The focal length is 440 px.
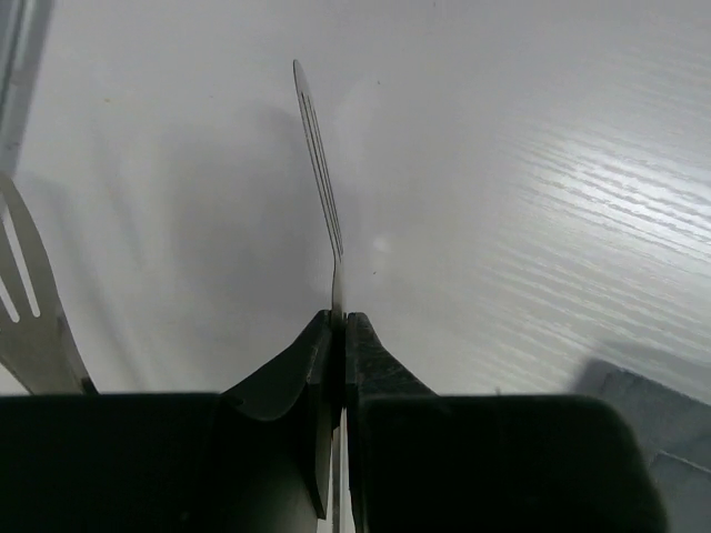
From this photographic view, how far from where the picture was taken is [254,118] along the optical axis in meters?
0.178

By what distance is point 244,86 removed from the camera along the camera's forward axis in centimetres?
17.8

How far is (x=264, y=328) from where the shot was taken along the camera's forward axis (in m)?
0.185

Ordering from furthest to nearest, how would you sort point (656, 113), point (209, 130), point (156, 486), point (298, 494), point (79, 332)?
point (79, 332), point (209, 130), point (656, 113), point (298, 494), point (156, 486)

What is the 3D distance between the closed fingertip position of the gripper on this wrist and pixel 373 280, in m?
0.031

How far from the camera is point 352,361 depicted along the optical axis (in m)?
0.096

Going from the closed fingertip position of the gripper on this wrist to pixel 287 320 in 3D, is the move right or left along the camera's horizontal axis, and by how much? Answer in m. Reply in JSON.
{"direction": "left", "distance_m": 0.024}

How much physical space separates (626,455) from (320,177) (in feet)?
0.514

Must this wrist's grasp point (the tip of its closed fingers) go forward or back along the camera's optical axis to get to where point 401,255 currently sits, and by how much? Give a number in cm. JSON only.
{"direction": "forward", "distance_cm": 2.2}

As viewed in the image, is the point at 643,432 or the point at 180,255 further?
the point at 180,255

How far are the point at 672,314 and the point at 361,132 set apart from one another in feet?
0.437

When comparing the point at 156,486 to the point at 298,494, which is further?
the point at 298,494

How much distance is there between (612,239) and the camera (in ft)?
0.514

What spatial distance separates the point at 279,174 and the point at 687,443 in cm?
17.8

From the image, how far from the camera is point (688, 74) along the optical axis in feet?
0.484

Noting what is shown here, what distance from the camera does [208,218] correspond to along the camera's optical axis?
186 millimetres

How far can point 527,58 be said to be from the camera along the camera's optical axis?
15.7cm

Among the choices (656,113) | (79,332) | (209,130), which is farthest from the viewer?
(79,332)

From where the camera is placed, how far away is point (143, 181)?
190mm

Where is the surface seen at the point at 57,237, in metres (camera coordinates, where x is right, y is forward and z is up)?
(-0.141, 0.201, 0.017)

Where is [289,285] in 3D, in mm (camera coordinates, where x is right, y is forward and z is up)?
(-29, 181, -5)

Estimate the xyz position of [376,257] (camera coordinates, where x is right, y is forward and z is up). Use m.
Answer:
(0.007, 0.174, 0.006)

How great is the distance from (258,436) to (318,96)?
0.508 ft

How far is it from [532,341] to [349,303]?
7.2 centimetres

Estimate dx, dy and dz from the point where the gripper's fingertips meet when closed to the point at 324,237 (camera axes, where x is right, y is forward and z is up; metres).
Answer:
(-0.008, 0.027, 0.031)

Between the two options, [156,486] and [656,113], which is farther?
[656,113]

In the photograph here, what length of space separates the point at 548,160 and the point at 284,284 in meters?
0.113
